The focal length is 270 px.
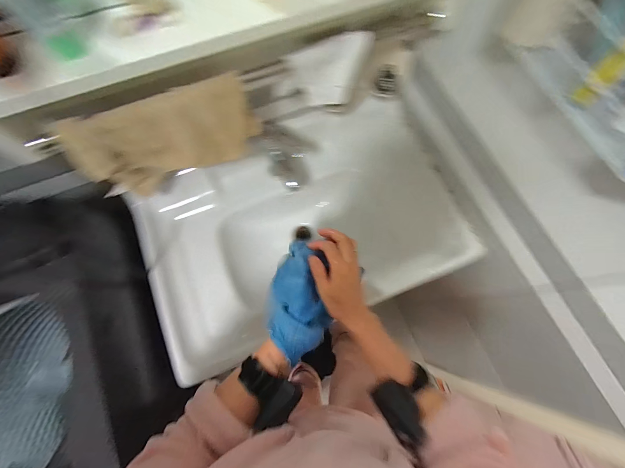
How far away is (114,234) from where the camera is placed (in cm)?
59.1

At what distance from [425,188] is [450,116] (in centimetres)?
16.2

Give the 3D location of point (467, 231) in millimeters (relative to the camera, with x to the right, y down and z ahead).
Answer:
(354, -7, 609)

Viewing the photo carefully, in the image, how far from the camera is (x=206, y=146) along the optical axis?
1.623ft

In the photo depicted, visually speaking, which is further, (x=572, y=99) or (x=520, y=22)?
(x=520, y=22)

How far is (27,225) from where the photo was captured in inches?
19.63

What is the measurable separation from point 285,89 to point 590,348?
715mm

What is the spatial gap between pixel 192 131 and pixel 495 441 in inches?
24.90

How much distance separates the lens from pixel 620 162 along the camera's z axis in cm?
28.3

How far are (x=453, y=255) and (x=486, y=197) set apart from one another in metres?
0.142

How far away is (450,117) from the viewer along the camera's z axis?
1.862ft

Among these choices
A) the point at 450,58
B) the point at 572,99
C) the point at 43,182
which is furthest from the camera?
the point at 43,182

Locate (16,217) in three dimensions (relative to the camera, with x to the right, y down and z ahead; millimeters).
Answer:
(-540, -30, 487)

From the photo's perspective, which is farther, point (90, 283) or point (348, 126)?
point (348, 126)

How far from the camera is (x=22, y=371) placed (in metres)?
0.771

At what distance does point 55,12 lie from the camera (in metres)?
0.286

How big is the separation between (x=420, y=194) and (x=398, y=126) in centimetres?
17.5

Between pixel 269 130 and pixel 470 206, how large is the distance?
0.472 metres

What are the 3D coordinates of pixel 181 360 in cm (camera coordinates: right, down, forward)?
(-26.6, 25.5, 54.1)

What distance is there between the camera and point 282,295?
0.431 metres

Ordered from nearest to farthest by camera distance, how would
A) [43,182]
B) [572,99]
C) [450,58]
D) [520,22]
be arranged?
[572,99], [520,22], [450,58], [43,182]

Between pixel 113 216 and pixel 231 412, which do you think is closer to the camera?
pixel 231 412

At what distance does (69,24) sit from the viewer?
0.303 m
